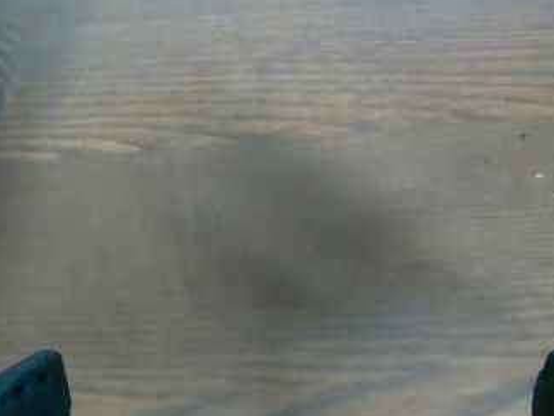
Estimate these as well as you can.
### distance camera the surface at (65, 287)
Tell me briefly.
About 14.7 in.

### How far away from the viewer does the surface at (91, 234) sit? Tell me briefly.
Its depth is about 15.4 in.

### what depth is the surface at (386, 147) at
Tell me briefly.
Looks like 16.1 in.

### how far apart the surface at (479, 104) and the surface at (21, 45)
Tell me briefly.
I get 15.3 in.

